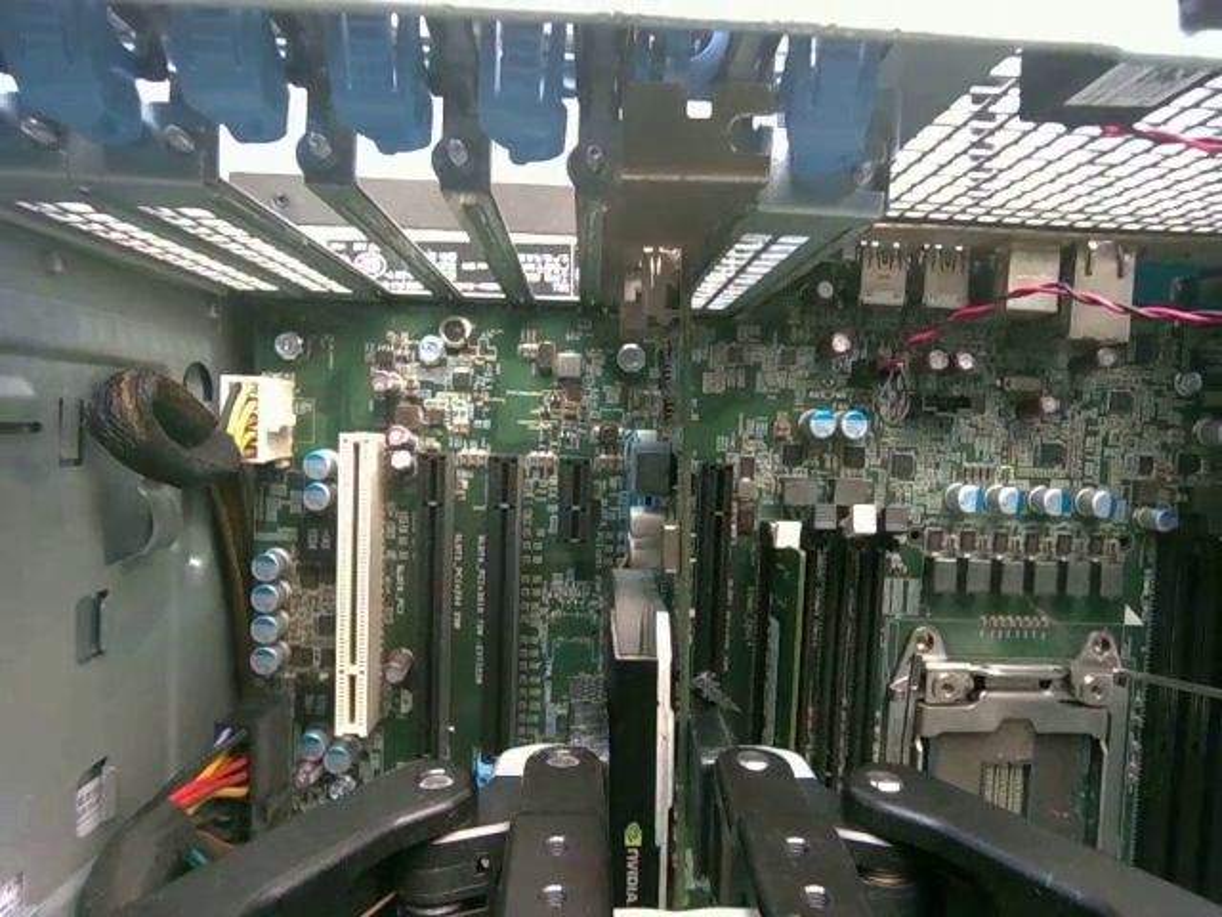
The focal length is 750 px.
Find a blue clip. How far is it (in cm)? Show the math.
Pixel: (380, 75)
Opposite edges: (333, 84), (424, 84)
Span in pixels = 424 − 333 = 91 px
Physical span ≈ 1.2 cm
Depth = focal length × physical span / span in pixels = 750 × 1.2 / 91 = 9.9 cm
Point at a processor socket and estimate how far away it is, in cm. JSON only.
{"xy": [1003, 719], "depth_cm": 22.6}
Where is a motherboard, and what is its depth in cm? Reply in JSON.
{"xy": [955, 421], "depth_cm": 22.6}
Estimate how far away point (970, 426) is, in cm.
22.6
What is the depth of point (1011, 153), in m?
0.140
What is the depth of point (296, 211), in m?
0.132
